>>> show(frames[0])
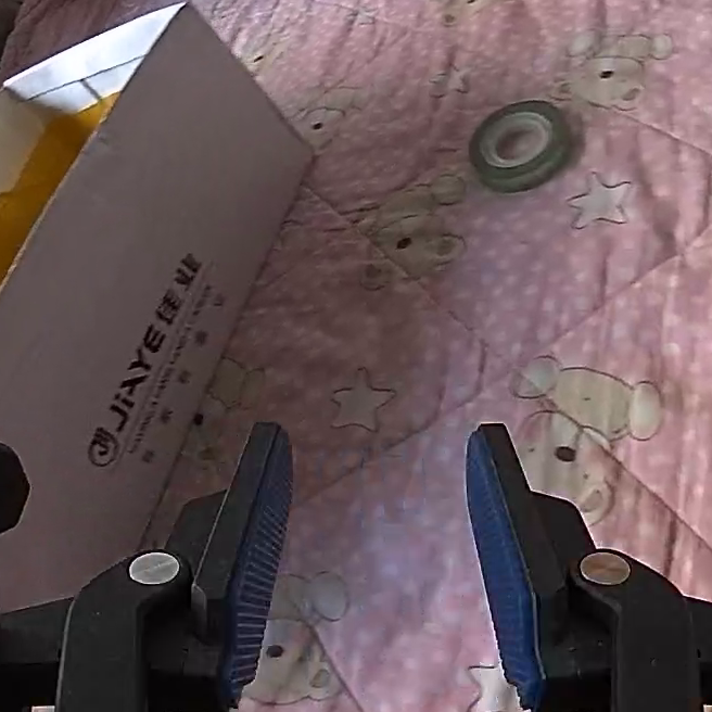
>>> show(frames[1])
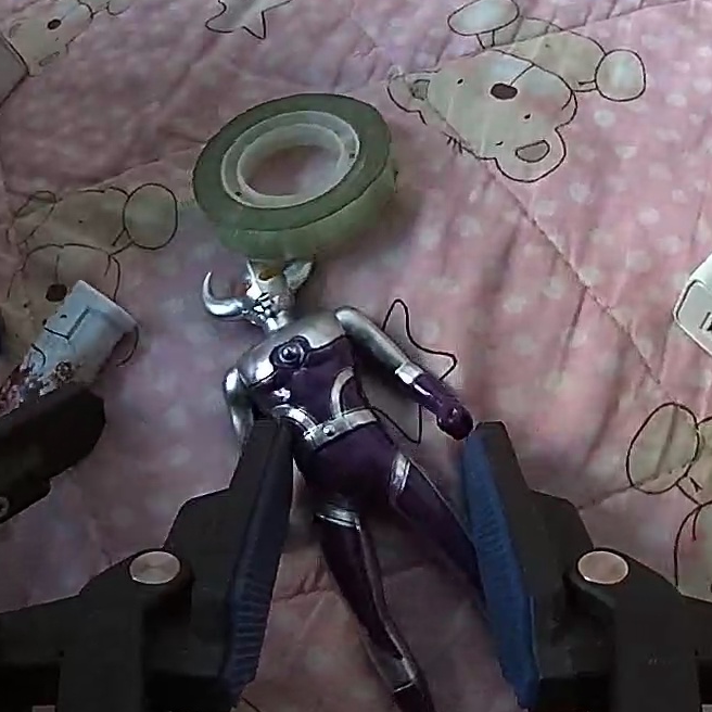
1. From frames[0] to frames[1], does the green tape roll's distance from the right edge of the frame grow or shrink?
grow
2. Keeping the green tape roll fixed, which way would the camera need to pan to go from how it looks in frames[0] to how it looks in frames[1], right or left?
right
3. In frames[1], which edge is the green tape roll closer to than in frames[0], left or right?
left
